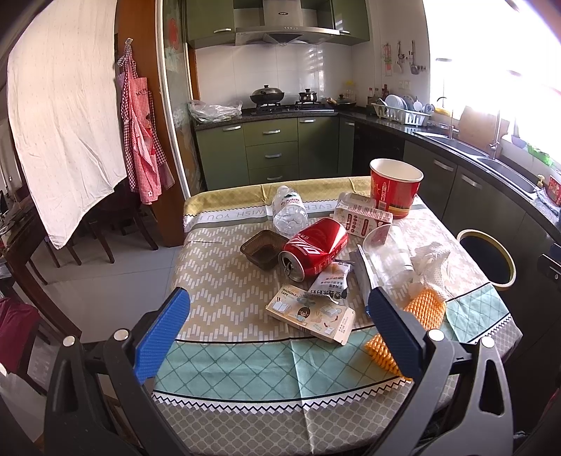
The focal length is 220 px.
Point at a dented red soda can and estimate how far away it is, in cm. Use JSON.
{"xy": [313, 249], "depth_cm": 30.8}
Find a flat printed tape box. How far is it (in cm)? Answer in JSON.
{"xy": [310, 315], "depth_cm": 26.6}
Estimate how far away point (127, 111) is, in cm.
86.1
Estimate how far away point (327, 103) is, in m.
1.81
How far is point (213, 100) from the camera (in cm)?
185.0
